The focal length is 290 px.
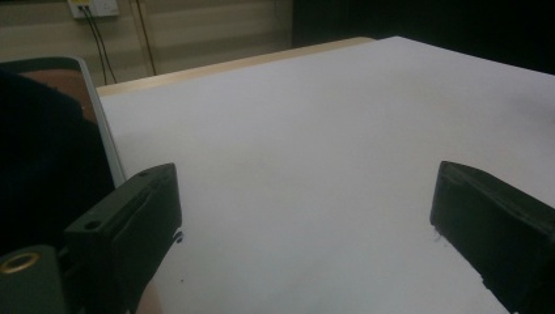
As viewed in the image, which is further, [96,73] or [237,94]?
[96,73]

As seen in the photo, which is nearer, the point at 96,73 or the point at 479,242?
the point at 479,242

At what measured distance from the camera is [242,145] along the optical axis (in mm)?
302

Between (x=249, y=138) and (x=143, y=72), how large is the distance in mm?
1351

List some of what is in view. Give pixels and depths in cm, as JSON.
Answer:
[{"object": "dark cloth", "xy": [45, 170], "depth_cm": 14.4}]

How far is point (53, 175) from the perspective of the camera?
147 mm

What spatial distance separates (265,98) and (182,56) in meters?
1.32

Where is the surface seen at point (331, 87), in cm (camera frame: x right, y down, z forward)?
(8.2, -10.7, 43.6)

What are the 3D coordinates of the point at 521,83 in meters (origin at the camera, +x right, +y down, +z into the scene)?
(0.394, -0.119, 0.456)

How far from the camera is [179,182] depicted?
9.92 inches

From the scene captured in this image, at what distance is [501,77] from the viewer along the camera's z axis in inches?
18.77

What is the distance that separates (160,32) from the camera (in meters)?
1.40

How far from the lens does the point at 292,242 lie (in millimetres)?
202

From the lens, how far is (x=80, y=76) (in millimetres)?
249

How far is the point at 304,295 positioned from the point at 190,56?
160.1 cm

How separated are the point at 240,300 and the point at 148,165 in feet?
0.53

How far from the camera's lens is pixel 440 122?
35.0 cm

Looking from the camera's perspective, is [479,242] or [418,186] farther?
[418,186]
